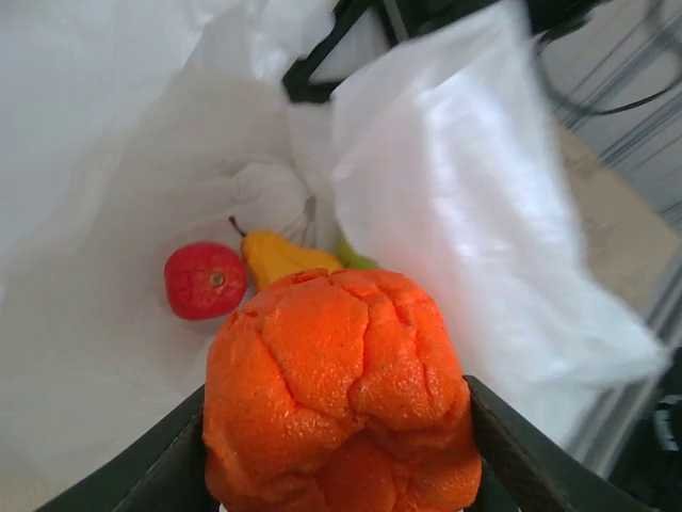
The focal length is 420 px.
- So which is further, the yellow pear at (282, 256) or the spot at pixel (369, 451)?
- the yellow pear at (282, 256)
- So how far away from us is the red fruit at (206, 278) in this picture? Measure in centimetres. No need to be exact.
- 28 centimetres
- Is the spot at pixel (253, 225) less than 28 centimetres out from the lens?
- no
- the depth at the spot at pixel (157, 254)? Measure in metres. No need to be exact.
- 0.34 metres
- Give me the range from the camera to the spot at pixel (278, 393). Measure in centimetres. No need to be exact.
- 7 centimetres
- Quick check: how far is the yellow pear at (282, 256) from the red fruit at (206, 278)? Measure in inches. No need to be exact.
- 2 inches
